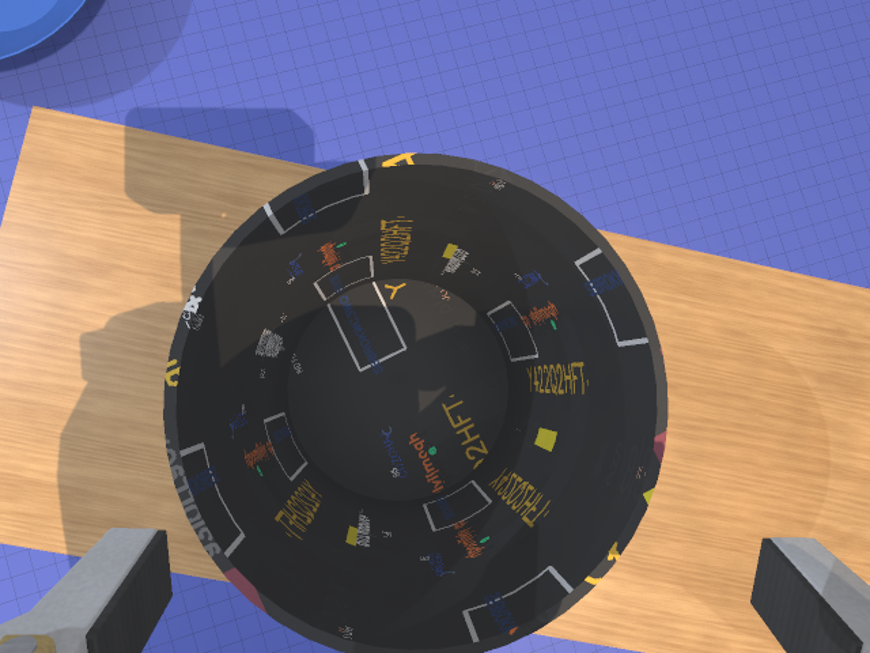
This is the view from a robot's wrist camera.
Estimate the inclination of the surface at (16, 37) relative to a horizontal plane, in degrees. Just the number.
39

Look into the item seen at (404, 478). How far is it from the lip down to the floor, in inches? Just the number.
7.0

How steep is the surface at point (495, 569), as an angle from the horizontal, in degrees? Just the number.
90

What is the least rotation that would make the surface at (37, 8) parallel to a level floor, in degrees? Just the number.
1

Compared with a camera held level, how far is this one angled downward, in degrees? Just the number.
83

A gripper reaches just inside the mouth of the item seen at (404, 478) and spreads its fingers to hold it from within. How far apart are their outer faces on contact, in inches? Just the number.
4.8

